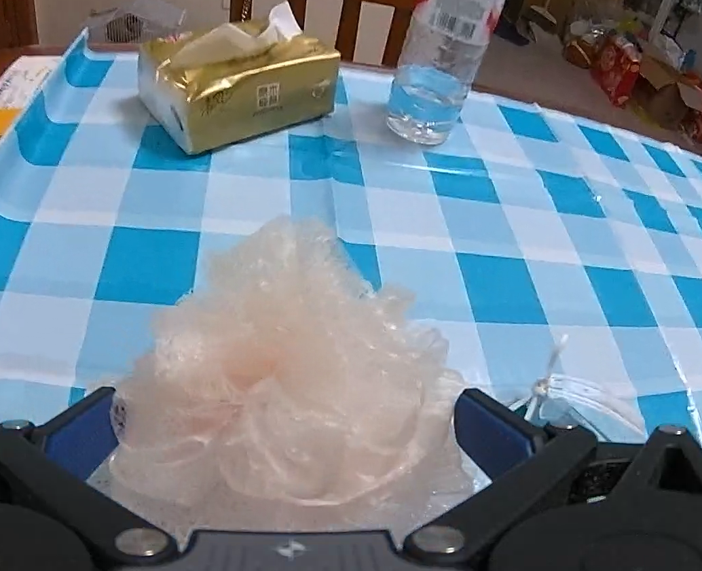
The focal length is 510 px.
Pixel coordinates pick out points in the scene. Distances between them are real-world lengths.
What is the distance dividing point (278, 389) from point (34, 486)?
2.52 inches

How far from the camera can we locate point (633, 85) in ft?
8.592

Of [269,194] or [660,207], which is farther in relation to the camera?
[660,207]

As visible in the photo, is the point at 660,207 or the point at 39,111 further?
the point at 660,207

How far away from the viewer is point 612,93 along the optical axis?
263.6cm

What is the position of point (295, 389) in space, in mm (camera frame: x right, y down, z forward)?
(-13, 25, 118)

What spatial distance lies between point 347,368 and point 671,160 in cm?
60.9

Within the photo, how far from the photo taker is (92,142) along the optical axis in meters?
0.323

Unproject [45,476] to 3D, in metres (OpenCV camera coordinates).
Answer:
(-0.047, 0.031, 0.065)

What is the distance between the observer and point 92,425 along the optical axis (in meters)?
0.102

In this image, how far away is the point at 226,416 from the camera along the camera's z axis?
11.3 centimetres

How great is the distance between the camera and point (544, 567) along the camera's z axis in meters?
0.052

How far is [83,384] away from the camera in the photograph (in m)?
0.214

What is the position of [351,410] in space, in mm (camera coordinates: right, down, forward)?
(0, 30, 119)

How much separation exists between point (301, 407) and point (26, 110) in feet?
1.018

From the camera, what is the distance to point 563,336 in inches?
11.96

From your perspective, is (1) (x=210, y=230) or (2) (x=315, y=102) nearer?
(1) (x=210, y=230)

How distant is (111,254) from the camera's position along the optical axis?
0.266 metres

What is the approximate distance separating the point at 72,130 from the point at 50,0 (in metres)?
1.773

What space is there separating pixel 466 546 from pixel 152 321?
0.221 metres

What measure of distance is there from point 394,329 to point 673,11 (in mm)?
4440

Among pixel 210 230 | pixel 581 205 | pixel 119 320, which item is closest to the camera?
pixel 119 320

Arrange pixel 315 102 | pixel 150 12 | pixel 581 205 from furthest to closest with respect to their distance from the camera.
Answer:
pixel 150 12
pixel 581 205
pixel 315 102
